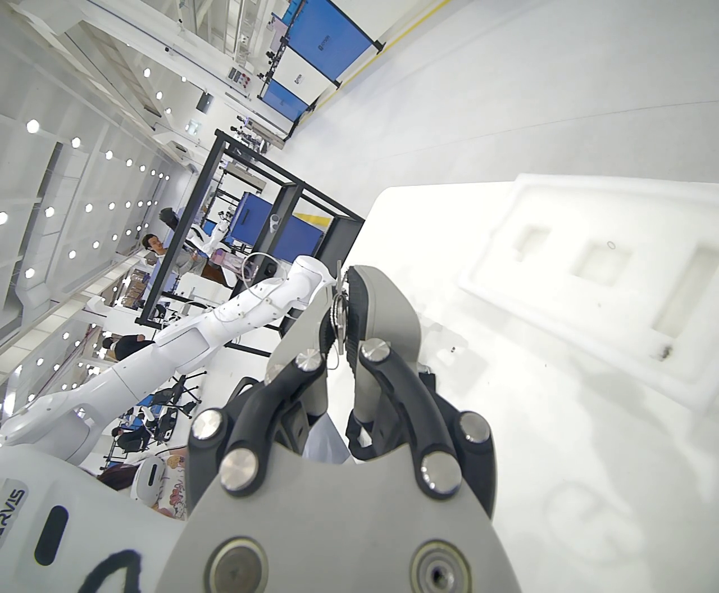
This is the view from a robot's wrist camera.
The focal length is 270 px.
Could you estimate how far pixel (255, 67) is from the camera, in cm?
469.3 centimeters
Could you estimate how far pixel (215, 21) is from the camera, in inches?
176.2 inches
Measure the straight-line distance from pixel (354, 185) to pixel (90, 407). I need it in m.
2.354 meters
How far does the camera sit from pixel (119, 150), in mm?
4739 millimeters
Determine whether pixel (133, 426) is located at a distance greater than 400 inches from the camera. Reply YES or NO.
NO
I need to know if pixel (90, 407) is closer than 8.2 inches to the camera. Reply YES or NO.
NO
